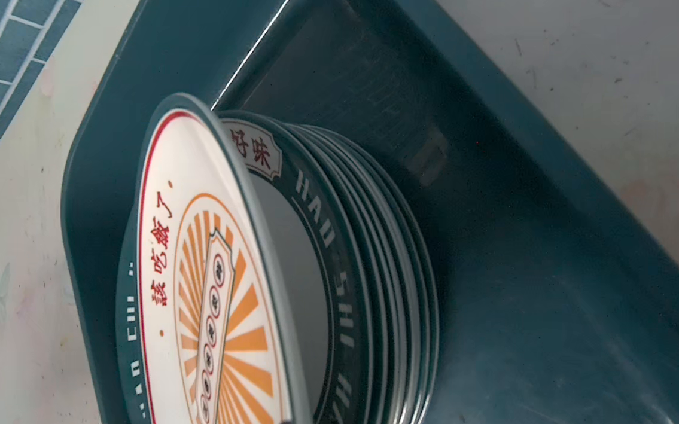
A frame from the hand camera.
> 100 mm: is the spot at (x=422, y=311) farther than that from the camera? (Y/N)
Y
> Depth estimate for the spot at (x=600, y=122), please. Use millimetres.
159
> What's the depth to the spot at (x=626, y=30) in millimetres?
156
